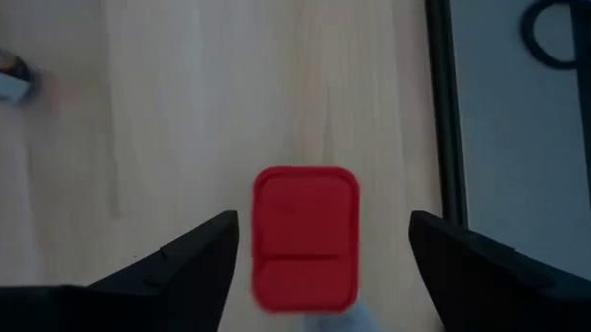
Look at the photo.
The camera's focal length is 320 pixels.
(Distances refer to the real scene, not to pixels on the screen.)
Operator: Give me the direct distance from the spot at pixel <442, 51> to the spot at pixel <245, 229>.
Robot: 0.311 metres
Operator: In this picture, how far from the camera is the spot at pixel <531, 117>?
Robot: 0.383 metres
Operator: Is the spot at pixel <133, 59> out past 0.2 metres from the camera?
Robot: yes
